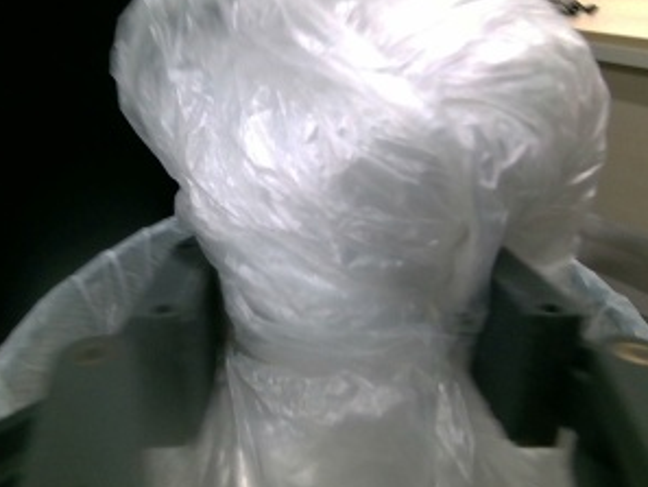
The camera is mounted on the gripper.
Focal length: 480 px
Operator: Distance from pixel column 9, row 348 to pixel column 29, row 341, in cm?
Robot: I get 0.7 centimetres.
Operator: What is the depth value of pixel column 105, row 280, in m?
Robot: It's about 0.215 metres away.
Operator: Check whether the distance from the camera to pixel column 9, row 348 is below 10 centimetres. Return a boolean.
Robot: false
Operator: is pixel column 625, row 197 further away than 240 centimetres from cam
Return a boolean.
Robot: false
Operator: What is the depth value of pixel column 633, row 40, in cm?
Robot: It's about 127.4 centimetres away.
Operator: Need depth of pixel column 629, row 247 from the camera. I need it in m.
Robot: Approximately 1.777 metres.
